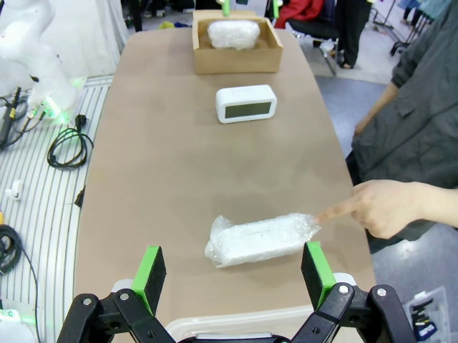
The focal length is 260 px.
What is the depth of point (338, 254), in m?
0.474
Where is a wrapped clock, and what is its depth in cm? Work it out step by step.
Location: (261, 239)
Opposite edges: (208, 242), (311, 238)
Apparent size = √((311 − 208)² + (242 − 238)²) = 103 px
True size ≈ 17.0 cm
Depth = focal length × true size / apparent size = 260 × 17.0 / 103 = 42.9 cm
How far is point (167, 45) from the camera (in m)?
0.764
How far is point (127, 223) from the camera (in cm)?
48.2
